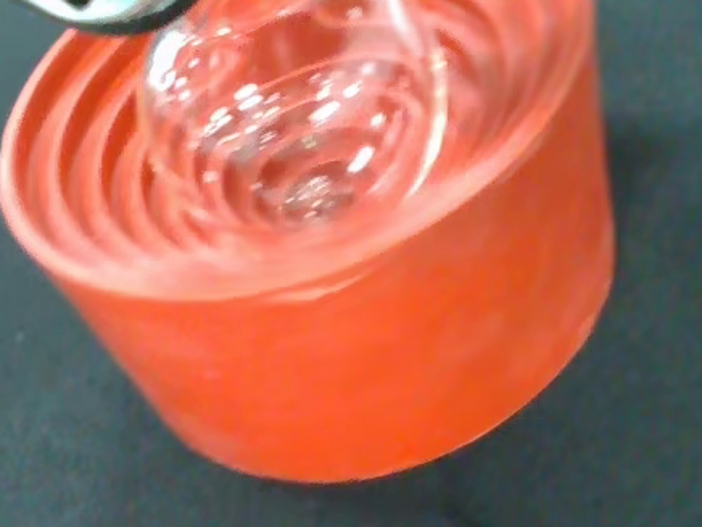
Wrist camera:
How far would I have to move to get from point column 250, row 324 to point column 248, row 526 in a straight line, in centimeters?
5 cm
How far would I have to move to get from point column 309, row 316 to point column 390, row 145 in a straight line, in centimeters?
4 cm
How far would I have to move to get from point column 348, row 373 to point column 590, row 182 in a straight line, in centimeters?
5 cm
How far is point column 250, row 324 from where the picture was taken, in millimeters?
128 mm
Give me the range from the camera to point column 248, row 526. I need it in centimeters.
16 cm
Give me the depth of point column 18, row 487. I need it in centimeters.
18 cm
